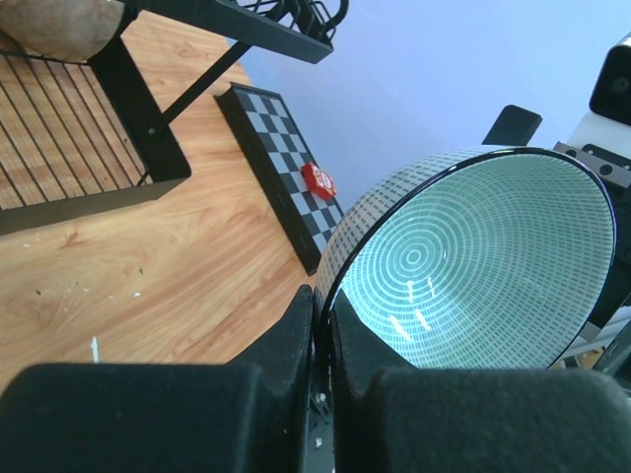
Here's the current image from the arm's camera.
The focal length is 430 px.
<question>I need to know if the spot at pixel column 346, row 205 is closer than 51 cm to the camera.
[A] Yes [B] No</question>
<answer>B</answer>
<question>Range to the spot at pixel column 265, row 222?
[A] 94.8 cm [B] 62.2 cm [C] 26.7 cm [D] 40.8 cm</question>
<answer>B</answer>
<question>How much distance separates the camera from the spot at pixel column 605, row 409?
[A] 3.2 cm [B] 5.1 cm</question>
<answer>A</answer>
